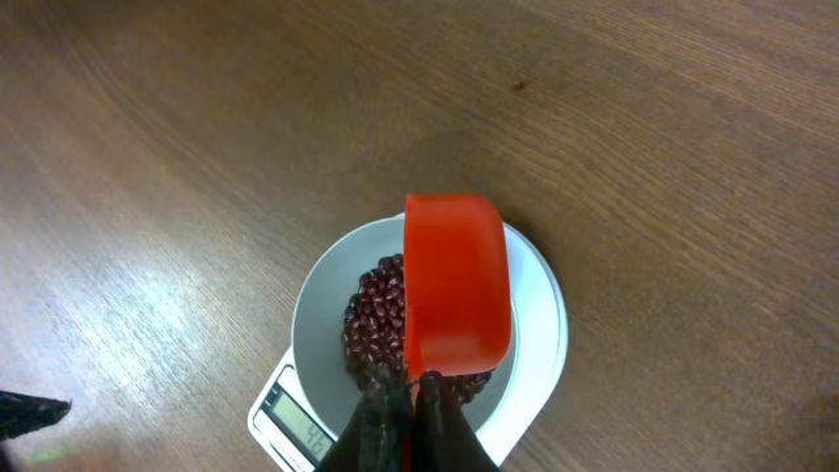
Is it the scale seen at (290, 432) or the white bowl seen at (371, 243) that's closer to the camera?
The white bowl
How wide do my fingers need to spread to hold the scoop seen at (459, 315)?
28 mm
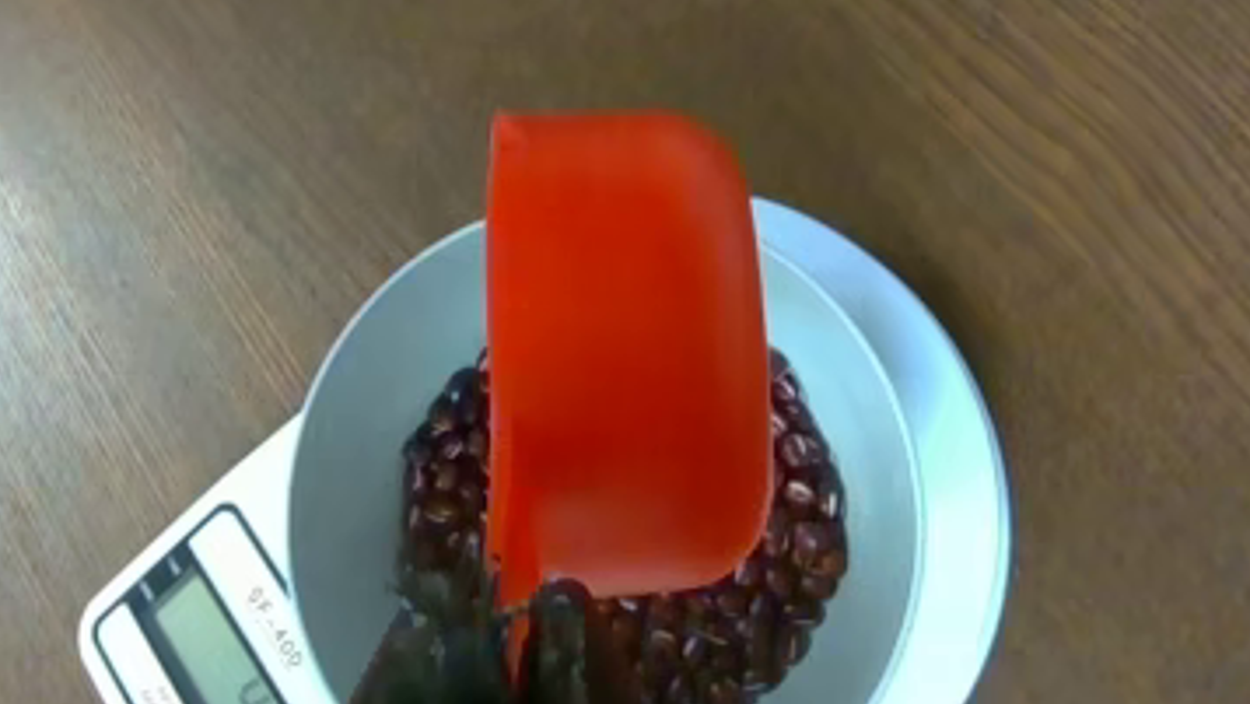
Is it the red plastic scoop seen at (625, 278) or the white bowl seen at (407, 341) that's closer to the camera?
The red plastic scoop
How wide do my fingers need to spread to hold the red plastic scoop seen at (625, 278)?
28 mm
